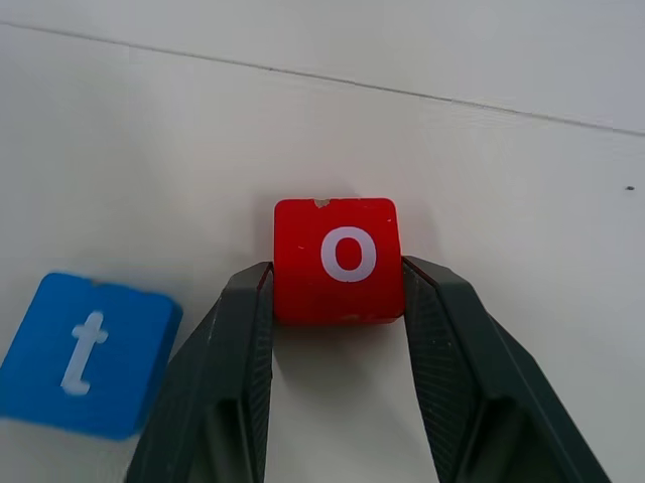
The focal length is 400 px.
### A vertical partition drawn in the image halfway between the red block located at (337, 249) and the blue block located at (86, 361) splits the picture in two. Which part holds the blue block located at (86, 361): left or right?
left

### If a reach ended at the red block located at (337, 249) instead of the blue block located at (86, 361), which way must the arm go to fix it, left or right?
left

